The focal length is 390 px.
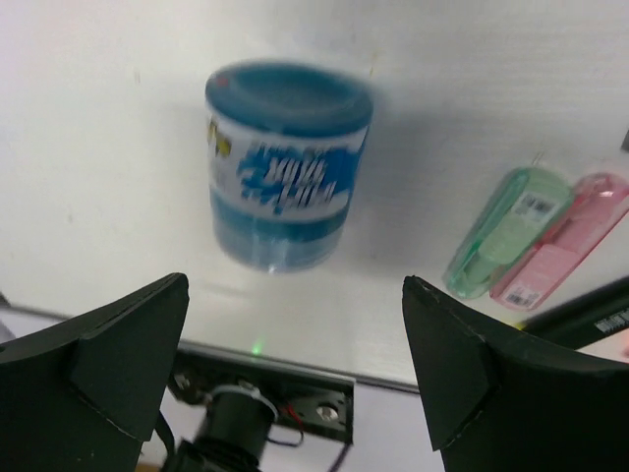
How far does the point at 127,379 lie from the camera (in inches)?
4.02

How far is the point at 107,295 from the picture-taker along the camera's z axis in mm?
344

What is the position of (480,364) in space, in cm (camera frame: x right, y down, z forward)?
(3.7, 2.6, 8.1)

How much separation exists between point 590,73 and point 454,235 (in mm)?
92

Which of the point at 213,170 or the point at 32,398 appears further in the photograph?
the point at 213,170

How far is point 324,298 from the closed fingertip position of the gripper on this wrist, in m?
0.123

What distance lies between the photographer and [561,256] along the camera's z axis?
186 millimetres

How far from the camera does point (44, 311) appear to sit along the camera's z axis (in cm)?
39.9

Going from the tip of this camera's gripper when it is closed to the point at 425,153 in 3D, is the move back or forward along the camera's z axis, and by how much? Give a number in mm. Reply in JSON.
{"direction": "forward", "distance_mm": 34}

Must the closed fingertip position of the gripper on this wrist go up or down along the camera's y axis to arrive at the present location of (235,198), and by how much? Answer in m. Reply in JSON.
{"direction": "up", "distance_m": 0.033}

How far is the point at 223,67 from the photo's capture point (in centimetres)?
18.2

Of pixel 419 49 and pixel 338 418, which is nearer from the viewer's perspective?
pixel 419 49

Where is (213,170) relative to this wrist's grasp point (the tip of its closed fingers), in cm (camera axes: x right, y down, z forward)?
(-3.2, -4.4, 0.4)

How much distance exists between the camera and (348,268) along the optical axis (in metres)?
0.245

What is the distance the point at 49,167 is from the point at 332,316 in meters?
0.220

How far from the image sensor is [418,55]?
0.517 feet

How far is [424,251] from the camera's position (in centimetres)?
22.0

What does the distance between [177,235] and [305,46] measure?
0.514 ft

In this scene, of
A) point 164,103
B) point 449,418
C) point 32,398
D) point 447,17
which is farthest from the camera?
point 164,103

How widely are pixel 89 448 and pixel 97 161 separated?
7.97 inches

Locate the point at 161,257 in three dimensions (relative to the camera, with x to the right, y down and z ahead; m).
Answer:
(-0.108, 0.013, 0.287)

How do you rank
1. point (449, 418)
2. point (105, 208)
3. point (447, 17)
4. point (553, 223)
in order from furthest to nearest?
point (105, 208) → point (553, 223) → point (447, 17) → point (449, 418)

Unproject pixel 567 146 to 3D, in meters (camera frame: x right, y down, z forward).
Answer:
(0.112, -0.040, 0.165)

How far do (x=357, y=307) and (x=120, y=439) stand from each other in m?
0.186

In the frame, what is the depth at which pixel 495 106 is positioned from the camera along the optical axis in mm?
162
